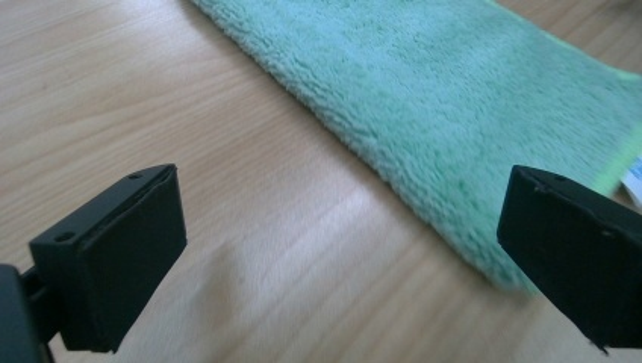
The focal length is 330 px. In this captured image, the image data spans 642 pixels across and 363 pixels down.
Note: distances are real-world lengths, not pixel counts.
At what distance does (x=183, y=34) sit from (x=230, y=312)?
0.465 ft

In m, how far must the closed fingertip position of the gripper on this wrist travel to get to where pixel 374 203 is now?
0.020

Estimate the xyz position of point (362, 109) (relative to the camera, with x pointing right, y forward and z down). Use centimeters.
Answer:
(1.9, 14.3, -3.1)

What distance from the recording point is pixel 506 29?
17.0cm

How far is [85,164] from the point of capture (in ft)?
0.437

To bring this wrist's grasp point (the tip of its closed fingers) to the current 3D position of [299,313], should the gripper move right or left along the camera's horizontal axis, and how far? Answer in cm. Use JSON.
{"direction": "left", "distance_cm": 1.8}

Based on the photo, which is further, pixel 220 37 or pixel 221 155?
pixel 220 37

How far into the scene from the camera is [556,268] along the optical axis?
69mm

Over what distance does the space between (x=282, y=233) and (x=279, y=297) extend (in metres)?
0.023

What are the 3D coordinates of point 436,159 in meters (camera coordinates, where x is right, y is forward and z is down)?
(0.048, 0.134, -0.009)

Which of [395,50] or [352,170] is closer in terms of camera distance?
[352,170]

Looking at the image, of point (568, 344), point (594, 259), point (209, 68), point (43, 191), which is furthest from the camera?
point (209, 68)

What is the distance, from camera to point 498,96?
0.150 m

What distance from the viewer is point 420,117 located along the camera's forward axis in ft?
0.472

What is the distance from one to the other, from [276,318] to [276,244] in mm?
25

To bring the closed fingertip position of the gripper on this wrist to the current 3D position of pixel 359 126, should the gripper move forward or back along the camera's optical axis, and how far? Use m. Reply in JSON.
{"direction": "forward", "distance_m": 0.026}

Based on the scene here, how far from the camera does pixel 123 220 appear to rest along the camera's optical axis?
64mm

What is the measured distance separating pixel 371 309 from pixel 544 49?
6.20 inches

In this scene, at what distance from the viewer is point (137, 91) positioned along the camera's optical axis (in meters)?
0.152

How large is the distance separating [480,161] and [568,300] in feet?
0.249

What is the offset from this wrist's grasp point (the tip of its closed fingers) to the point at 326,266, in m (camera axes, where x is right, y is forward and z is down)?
(-0.008, 0.004, 0.024)

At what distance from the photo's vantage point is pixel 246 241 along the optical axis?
0.394 feet

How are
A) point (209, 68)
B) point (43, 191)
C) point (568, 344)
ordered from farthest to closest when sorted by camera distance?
point (209, 68), point (43, 191), point (568, 344)

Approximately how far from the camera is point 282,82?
6.04 inches

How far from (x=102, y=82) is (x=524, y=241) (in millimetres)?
180

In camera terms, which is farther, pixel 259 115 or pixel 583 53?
pixel 583 53

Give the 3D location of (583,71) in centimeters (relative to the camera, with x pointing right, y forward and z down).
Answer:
(13.0, 16.0, -5.4)
